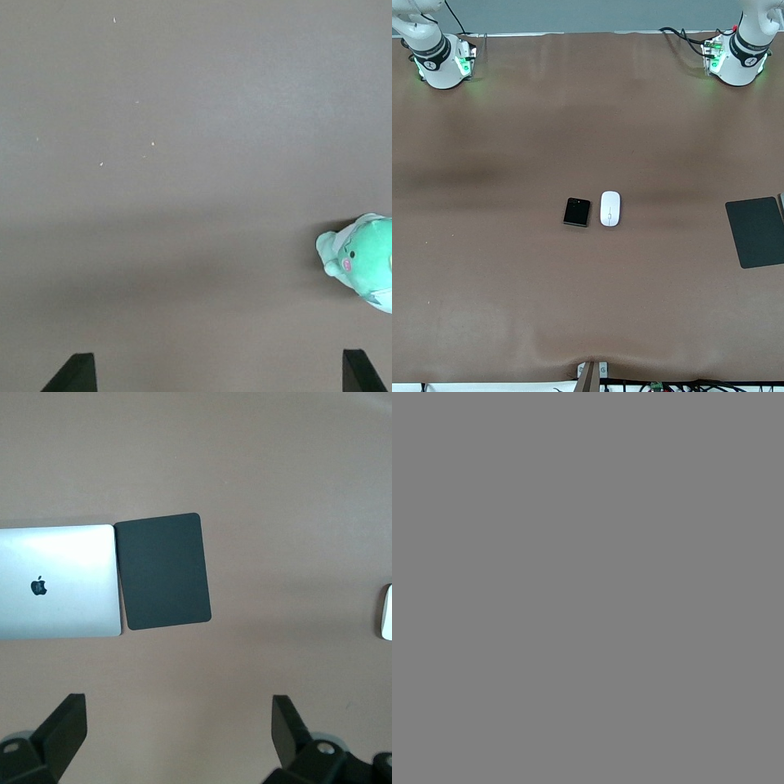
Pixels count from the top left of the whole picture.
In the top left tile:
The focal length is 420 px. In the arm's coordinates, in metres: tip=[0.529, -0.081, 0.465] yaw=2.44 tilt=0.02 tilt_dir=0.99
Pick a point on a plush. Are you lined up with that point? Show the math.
Plush: at (379, 264)
Going straight down, the gripper lands at: (236, 206)
Gap right in the image ≈ 0.158 m
Gap up in the image ≈ -0.042 m
Image right, in the arm's axes = (cos(yaw), sin(yaw)) = (cos(2.44), sin(2.44)) = (-0.764, 0.645)
Image up, in the arm's axes = (-sin(yaw), cos(yaw)) = (-0.645, -0.764)
Move = gap right · image right + gap up · image up = 0.158 · (-0.764, 0.645) + (-0.042) · (-0.645, -0.764) = (-0.094, 0.134) m
Target = tip + move = (0.529, -0.081) + (-0.094, 0.134) = (0.435, 0.053) m
Length of the move = √((-0.094)² + 0.134²) = 0.164 m
Lined up (within 0.02 m)? 0.164 ≥ 0.02, so no
